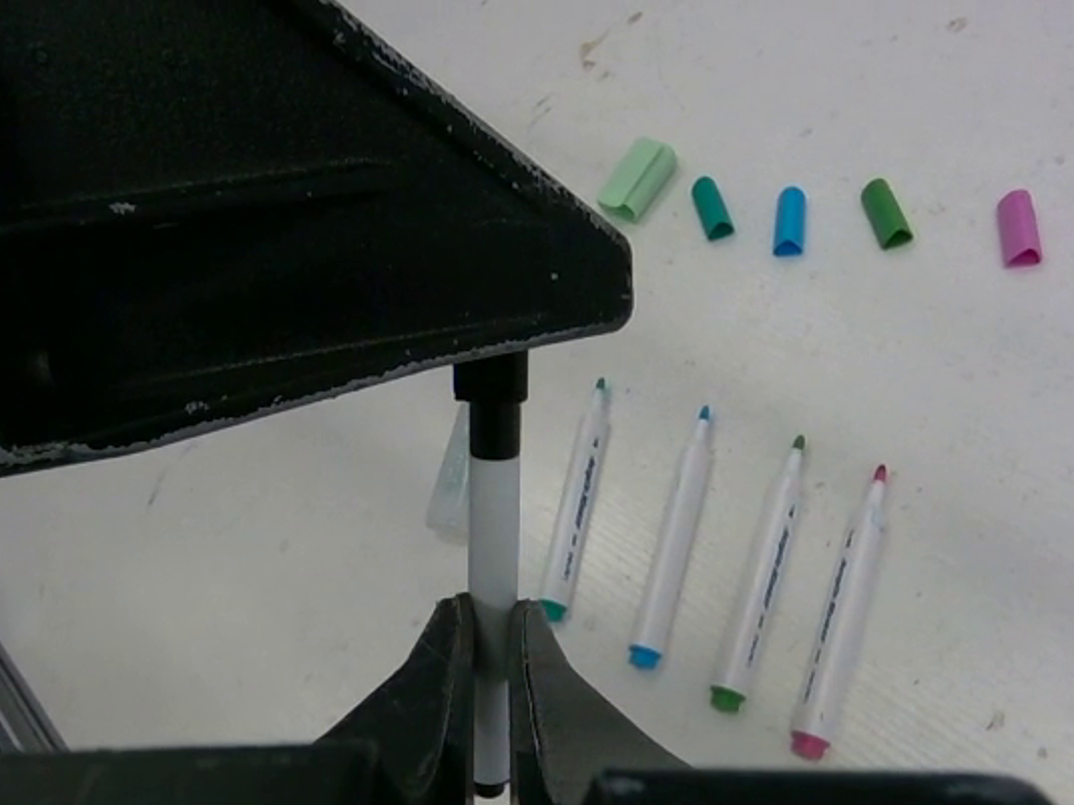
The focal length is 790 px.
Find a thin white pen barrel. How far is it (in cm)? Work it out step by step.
Pixel: (667, 575)
Edges: (648, 647), (706, 421)
Span in the image = √((706 − 648)² + (647 − 421)²) = 233 px
Real span ≈ 9.7 cm
Distance from the camera = focal length × real span / span in the image = 790 × 9.7 / 233 = 32.9 cm
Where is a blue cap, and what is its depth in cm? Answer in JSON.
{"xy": [645, 659], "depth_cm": 30.2}
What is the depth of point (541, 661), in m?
0.109
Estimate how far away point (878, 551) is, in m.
0.290
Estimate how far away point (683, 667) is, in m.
0.303
